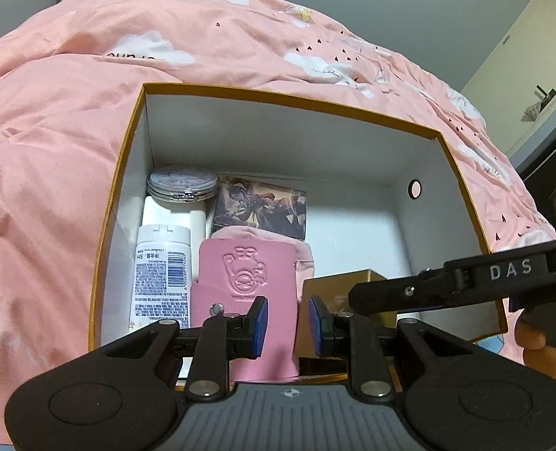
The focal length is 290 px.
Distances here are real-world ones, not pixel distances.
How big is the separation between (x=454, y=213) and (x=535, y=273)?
188 millimetres

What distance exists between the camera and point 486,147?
0.731 metres

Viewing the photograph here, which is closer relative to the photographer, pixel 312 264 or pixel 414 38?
pixel 312 264

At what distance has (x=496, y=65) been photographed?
167.4 cm

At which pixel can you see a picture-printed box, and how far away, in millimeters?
(261, 207), 280 millimeters

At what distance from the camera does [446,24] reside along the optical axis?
159.1 cm

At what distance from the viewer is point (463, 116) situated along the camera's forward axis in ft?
2.965

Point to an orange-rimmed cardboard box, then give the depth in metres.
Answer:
[289, 98], 0.232 metres

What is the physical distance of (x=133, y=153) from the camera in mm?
196

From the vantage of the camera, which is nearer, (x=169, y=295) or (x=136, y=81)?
(x=169, y=295)

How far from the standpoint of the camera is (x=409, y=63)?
3.188 ft

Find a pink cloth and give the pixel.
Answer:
[303, 257]

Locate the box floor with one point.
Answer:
[360,227]

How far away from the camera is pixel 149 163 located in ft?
0.863

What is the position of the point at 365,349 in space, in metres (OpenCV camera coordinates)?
(0.025, 0.036, 0.077)

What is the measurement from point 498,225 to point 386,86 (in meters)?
0.526

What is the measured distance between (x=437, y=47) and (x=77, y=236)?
8.533 feet

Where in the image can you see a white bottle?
[160,278]

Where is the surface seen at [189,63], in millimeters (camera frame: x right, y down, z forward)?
(-133, -240, 372)

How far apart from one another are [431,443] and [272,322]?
170mm

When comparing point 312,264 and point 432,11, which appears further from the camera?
point 432,11

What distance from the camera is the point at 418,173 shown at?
31.0 centimetres

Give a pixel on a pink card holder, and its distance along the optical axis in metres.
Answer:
(242,278), 0.206 metres
